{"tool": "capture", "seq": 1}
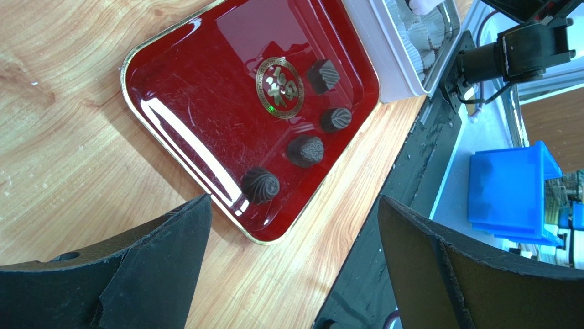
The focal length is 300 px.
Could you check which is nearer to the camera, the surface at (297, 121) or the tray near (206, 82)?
The tray near (206, 82) is closer to the camera.

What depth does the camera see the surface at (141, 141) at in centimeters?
Roughly 19.1 centimetres.

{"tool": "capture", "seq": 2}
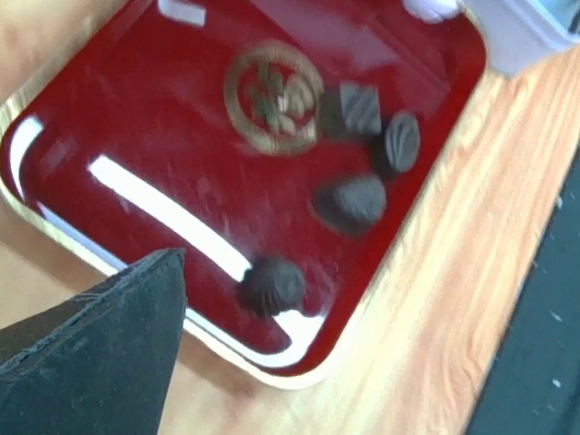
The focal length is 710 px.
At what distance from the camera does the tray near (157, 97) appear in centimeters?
I'd say 32.1 centimetres.

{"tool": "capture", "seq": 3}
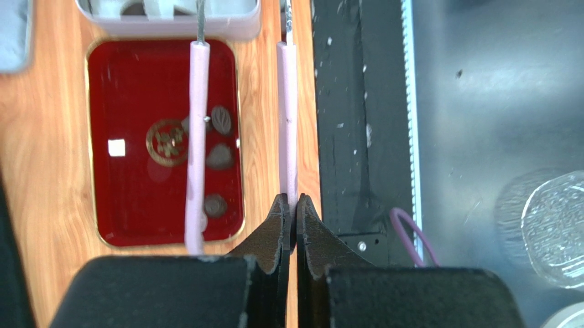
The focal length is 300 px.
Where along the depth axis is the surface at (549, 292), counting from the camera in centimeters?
I'd estimate 39.8 centimetres.

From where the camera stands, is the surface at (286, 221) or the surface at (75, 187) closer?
It looks like the surface at (286, 221) is nearer.

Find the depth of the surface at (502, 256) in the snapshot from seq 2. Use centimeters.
39.5 centimetres, roughly.

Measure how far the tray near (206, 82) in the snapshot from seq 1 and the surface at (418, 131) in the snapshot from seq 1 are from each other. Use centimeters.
About 33.3 centimetres.

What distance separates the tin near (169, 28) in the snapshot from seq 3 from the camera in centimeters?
The depth is 31.7 centimetres.

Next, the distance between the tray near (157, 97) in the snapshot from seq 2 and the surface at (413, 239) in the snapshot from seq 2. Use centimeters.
Around 14.7 centimetres.

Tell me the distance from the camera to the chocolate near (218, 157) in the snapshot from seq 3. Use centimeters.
The chocolate near (218, 157) in the snapshot from seq 3 sits about 34.2 centimetres away.

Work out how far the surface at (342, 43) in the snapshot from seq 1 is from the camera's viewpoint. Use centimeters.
I'd estimate 32.7 centimetres.

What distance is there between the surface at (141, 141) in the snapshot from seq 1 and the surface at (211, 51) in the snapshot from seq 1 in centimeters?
About 8.7 centimetres apart.

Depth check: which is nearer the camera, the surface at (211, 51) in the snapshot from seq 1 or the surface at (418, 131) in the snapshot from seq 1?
The nearer one is the surface at (211, 51) in the snapshot from seq 1.

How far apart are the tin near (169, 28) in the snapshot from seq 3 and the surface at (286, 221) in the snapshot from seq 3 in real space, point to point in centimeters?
I'd say 30.2 centimetres.

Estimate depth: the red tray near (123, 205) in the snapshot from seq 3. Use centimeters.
About 34.7 centimetres from the camera.

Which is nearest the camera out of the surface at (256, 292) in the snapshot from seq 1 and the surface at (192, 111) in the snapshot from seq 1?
The surface at (192, 111) in the snapshot from seq 1 is nearer the lens.

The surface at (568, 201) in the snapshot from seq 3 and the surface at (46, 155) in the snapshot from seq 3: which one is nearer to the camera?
The surface at (46, 155) in the snapshot from seq 3 is closer.

